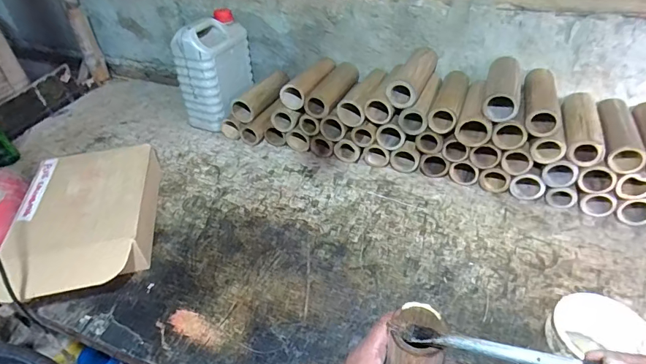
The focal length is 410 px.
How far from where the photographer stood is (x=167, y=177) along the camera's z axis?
2.795ft

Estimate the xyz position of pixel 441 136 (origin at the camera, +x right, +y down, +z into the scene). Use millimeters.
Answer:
(220, -85, 755)

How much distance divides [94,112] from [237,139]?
1.370 feet

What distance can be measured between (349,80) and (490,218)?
407mm

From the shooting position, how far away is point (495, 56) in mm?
805

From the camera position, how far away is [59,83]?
1084 millimetres

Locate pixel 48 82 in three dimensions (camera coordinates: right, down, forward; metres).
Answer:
(-0.715, -0.258, 1.061)

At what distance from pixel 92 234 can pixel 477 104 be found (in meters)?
0.677

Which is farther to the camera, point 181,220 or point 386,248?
point 181,220

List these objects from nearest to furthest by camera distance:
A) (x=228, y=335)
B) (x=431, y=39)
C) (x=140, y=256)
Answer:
1. (x=228, y=335)
2. (x=140, y=256)
3. (x=431, y=39)

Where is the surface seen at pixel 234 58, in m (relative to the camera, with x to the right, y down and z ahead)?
(-0.203, -0.282, 0.932)

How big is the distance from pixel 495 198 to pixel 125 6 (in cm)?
104.8

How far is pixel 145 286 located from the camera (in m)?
0.646

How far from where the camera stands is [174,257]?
69.0 cm

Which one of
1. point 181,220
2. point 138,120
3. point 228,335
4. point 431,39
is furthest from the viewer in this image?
point 138,120

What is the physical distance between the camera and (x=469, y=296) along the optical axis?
23.65 inches

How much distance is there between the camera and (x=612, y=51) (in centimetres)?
72.5

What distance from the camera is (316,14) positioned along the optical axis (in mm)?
885

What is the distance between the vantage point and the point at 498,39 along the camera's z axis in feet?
2.582

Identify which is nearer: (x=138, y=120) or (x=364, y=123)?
(x=364, y=123)

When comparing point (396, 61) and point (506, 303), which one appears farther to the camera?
point (396, 61)

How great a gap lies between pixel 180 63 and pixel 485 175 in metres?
0.668

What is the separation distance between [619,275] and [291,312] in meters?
0.503
